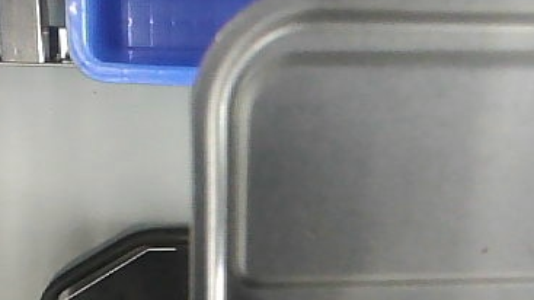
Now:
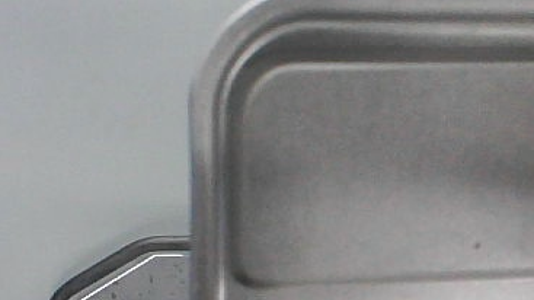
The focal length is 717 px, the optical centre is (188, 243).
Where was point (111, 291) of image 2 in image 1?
[106, 284]
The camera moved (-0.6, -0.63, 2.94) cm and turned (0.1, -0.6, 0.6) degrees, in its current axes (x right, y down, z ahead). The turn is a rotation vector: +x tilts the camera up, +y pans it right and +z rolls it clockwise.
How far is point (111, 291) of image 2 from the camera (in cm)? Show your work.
In image 1: (106, 284)
Lens distortion: small
Without the rotation = (106, 284) rotated by (-0.1, 0.6, -0.6) degrees = (114, 286)
Parallax in y = 286 − 291 = -5 px, too small to triangulate
Estimated depth ≈ 93.8 cm
